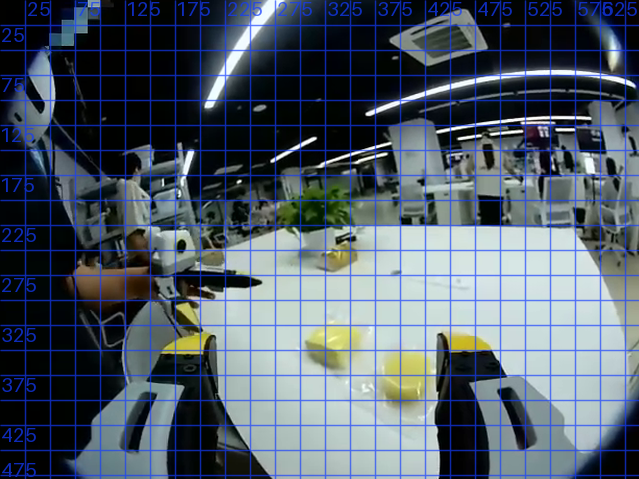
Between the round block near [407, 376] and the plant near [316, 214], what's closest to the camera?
The round block.

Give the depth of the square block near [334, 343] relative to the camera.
14.0 inches.

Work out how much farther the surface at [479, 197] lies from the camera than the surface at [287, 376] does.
67.0 inches.

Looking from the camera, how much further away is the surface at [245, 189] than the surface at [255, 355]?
193.2 inches.

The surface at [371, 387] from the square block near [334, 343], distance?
4.1 inches.

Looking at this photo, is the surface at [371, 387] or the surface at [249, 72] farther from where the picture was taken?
The surface at [249, 72].

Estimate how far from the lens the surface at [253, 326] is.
21.3 inches.

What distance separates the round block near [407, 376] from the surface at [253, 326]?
16.7 inches.

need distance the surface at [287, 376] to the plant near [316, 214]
26.6 inches.

